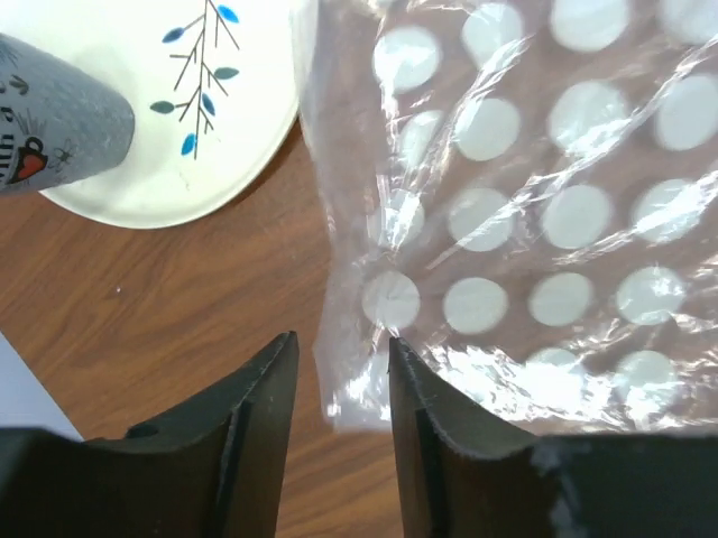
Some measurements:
more distant of the grey cup at (56,112) / pixel (519,261)	pixel (519,261)
pixel (550,250) camera distance	21.1 centimeters
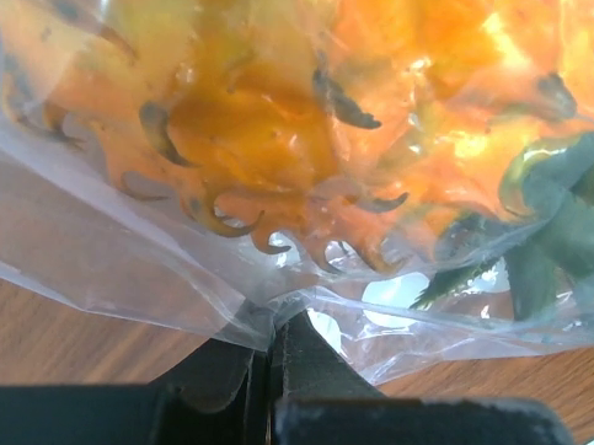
more distant of pixel (203,389) / pixel (145,321)	pixel (145,321)
pixel (52,341) camera distance	20.1 centimeters
